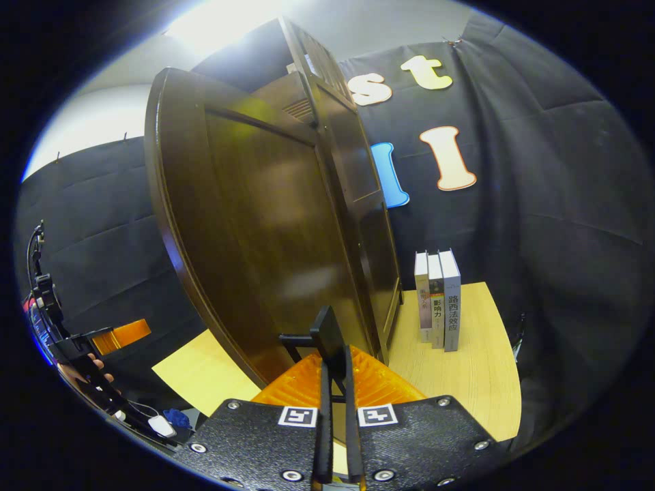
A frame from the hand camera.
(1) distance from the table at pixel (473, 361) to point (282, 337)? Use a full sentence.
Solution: The real-world distance between the table at pixel (473, 361) and point (282, 337) is approximately 47.7 cm.
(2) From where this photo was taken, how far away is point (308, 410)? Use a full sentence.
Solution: Point (308, 410) has a depth from the camera of 5.9 cm.
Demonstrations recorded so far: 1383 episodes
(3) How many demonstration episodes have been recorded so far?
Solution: A total of 1383 episodes have been recorded so far.
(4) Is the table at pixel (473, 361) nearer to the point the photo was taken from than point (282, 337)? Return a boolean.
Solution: false
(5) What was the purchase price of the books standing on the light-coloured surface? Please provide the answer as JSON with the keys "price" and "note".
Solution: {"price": null, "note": "The purchase price of the books cannot be determined from the photo."}
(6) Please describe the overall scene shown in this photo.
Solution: A wide-angle view shows a black gripper in front of a dark brown cabinet with its door open, standing on a light-coloured surface. Several books stand upright to the right of the cabinet, and black fabric hung with colourful letter-shaped decorations covers the background. Another device with an orange tip is visible on the left.
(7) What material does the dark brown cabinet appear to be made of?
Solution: It appears to be wood.
